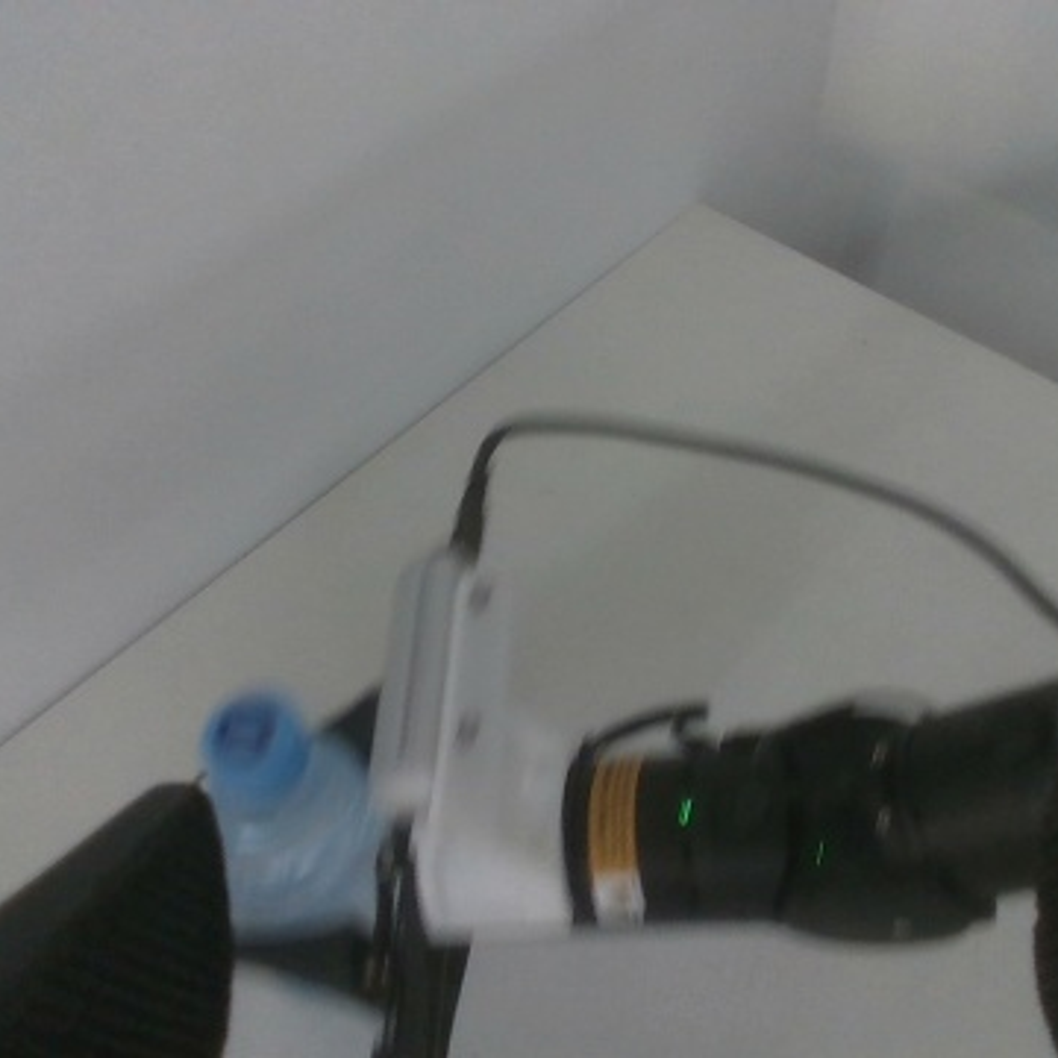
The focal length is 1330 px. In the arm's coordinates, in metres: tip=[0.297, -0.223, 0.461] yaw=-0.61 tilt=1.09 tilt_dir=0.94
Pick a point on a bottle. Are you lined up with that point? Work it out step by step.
Bottle: at (280, 794)
Going straight down, the gripper lands: below the picture
Gap right in the picture ≈ -0.097 m
Gap up in the picture ≈ 0.158 m
Picture right, in the arm's axes = (cos(yaw), sin(yaw)) = (cos(-0.61), sin(-0.61)) = (0.820, -0.573)
Picture up, in the arm's axes = (-sin(yaw), cos(yaw)) = (0.573, 0.820)
Move = gap right × picture right + gap up × picture up = -0.097 × (0.820, -0.573) + 0.158 × (0.573, 0.820) = (0.011, 0.185) m
Target = tip + move = (0.297, -0.223) + (0.011, 0.185) = (0.308, -0.038) m
Length of the move = √(0.011² + 0.185²) = 0.185 m
Lined up (within 0.02 m)? 0.185 ≥ 0.02, so no
